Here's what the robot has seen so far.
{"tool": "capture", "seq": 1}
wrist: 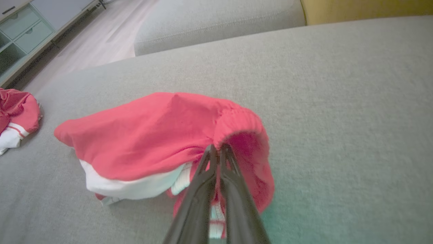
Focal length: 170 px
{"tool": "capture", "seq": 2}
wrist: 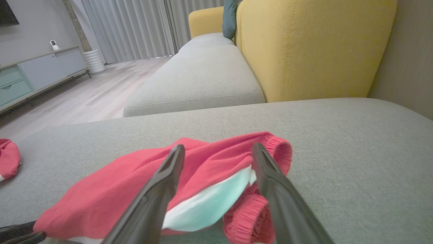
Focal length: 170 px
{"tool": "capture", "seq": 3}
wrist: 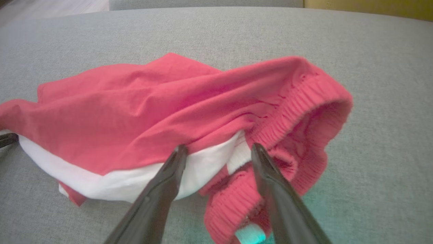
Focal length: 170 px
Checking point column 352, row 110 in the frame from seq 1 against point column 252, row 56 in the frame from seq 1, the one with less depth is point column 352, row 110 in the frame from seq 1.
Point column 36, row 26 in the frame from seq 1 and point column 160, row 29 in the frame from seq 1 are 220.8 cm apart.
